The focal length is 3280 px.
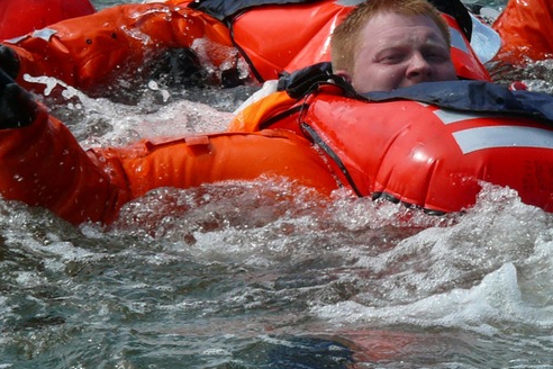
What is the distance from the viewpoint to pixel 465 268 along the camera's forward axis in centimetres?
1115

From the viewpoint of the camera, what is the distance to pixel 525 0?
16.7 meters

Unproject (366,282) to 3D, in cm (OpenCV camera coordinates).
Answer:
(31, 34, 1122)

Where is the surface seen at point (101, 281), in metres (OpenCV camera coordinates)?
(-0.60, 0.34, 11.38)

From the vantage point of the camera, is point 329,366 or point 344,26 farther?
point 344,26

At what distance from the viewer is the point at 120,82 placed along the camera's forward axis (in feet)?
51.3

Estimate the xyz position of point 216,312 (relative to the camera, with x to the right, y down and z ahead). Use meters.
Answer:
(-0.20, 0.42, 10.87)

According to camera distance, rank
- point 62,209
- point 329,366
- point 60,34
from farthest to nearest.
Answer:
1. point 60,34
2. point 62,209
3. point 329,366

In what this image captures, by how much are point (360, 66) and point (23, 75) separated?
2377 mm

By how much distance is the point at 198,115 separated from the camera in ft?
48.7

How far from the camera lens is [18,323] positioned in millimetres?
10580

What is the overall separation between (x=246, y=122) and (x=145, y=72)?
7.52ft

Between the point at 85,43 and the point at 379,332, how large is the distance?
5.31 m

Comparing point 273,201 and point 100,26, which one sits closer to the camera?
point 273,201

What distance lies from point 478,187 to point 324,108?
1253mm

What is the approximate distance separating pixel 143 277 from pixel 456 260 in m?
1.11

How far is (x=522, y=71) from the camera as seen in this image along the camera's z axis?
16.4 metres

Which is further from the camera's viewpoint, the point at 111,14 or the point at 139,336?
the point at 111,14

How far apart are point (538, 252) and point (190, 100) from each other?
191 inches

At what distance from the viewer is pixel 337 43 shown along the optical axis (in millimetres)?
13471

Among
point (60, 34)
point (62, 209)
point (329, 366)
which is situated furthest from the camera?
point (60, 34)

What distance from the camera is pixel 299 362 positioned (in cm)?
989

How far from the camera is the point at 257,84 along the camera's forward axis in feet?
51.7
